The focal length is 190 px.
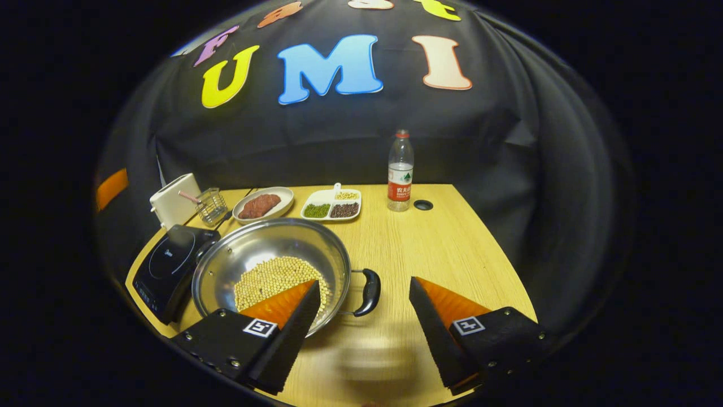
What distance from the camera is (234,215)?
0.447 meters

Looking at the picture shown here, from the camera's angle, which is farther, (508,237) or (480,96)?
(508,237)

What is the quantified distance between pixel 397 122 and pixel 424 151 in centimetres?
13.2

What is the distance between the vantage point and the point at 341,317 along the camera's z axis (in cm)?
21.3

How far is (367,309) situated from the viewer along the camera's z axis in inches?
6.74

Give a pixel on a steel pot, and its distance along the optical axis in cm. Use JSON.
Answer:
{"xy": [265, 248], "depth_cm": 30.7}

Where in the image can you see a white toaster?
(172,197)

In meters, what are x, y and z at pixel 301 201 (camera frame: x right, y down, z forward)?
(-0.192, -0.022, 0.544)

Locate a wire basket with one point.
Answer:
(211, 206)

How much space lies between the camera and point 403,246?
340 millimetres

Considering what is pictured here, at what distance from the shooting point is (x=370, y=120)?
490mm

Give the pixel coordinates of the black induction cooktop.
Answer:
(169, 268)

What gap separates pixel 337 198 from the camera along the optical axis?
1.693 ft

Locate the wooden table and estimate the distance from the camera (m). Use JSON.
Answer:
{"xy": [447, 255], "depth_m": 0.303}

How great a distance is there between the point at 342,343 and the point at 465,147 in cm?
63.9

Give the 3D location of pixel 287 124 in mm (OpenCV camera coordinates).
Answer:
(-250, -315, 507)

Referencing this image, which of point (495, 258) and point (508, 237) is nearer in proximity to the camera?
point (495, 258)

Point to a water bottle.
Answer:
(399, 178)

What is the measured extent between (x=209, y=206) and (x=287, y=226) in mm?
374

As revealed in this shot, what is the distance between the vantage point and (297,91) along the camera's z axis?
0.442m

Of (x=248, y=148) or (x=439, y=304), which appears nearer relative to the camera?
(x=439, y=304)

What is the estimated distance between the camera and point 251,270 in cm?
27.2

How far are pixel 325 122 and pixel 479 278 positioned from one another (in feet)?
1.969
